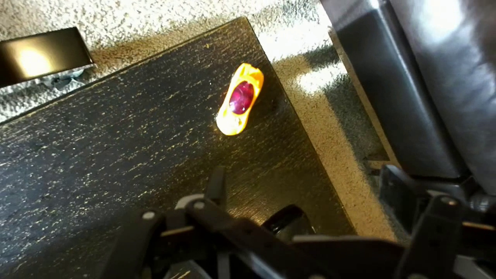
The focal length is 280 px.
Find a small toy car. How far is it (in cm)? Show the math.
Location: (247, 80)
Endpoints: (226, 134), (252, 67)
Span in pixels = √((252 - 226)² + (134 - 67)²) = 72 px
Physical span ≈ 7.4 cm
Depth = focal length × physical span / span in pixels = 280 × 7.4 / 72 = 28.8 cm
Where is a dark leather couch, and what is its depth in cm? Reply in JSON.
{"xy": [419, 43], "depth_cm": 52.3}
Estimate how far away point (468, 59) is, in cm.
47.8
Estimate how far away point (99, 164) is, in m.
0.256
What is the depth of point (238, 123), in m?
0.288
